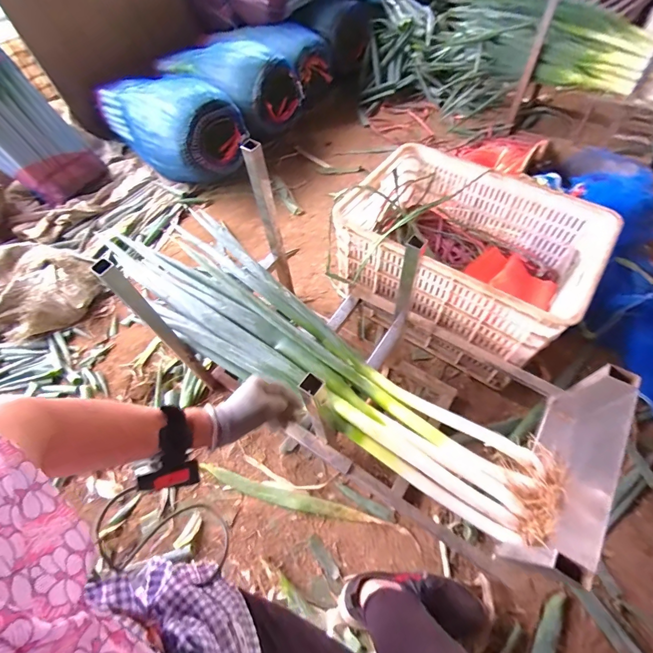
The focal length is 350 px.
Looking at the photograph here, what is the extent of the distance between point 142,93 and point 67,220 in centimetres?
47.8

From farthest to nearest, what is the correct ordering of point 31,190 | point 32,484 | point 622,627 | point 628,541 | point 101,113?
point 101,113, point 31,190, point 628,541, point 622,627, point 32,484

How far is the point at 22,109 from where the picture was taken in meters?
1.247

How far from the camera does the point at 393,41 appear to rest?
4.832 ft

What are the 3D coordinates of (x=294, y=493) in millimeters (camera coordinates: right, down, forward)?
(-69, 360, 755)

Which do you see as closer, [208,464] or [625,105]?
[208,464]

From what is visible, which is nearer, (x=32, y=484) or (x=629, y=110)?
(x=32, y=484)

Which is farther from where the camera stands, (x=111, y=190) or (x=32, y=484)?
(x=111, y=190)

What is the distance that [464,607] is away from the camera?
610 millimetres

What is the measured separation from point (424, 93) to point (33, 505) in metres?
1.857

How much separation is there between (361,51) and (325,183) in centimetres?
67.2

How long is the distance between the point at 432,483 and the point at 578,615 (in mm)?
371

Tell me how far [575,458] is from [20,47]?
2.022 m

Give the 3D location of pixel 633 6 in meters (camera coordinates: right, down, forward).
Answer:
(1.146, -1.195, 1.309)

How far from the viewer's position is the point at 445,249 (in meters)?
0.913

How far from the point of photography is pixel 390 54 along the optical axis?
148.3 cm

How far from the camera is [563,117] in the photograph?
53.91 inches

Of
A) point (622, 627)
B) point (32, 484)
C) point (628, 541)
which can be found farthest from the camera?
point (628, 541)

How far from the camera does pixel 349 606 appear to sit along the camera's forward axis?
0.597 m

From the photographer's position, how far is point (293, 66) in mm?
1222

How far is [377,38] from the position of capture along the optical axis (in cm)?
143.7

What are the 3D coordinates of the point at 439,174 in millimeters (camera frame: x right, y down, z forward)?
(290, -391, 901)

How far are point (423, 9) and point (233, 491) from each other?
1.923m
